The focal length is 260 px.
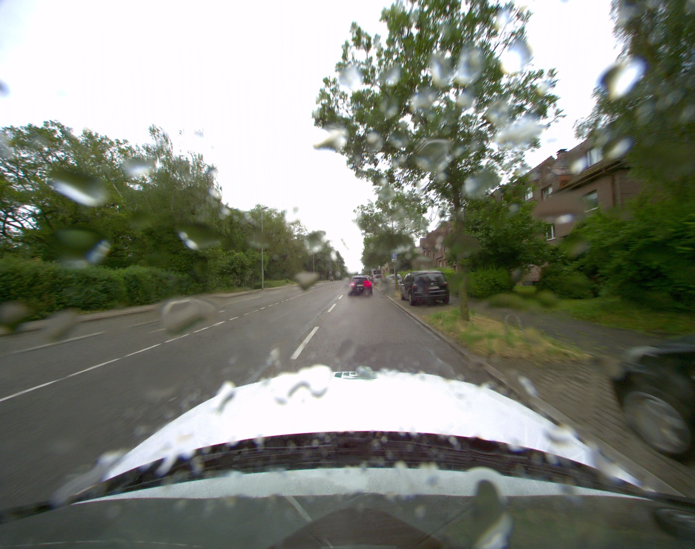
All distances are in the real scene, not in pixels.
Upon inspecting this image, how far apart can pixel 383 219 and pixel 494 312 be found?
1187 cm

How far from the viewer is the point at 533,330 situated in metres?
6.25

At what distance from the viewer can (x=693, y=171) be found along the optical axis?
6340 mm

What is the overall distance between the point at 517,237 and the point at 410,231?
9219 mm

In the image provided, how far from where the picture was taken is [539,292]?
12.8 metres

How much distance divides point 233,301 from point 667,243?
19.8 metres

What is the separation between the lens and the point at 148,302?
16172 mm

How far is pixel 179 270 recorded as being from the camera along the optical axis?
20.1 meters

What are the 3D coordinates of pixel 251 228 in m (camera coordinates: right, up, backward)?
(-17.60, 7.67, -45.50)

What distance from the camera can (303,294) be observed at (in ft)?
69.2

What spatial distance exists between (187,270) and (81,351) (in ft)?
54.3

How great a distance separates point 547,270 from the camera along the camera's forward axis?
12.3 meters

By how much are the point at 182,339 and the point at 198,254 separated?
55.4 feet

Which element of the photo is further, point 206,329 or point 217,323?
point 217,323

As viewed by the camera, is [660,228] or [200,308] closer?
[660,228]

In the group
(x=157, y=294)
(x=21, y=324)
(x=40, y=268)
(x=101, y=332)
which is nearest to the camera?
(x=101, y=332)

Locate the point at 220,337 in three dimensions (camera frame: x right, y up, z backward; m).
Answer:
(-3.31, -1.59, -6.51)

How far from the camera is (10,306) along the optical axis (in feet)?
32.2

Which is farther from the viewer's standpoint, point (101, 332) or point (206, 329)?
point (101, 332)

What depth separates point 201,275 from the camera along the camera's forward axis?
22.4 m

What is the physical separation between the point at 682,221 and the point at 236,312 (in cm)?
1432

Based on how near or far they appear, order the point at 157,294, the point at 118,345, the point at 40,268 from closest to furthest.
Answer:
the point at 118,345 → the point at 40,268 → the point at 157,294

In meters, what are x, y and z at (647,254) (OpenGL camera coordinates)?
(7.66, 0.48, -6.74)
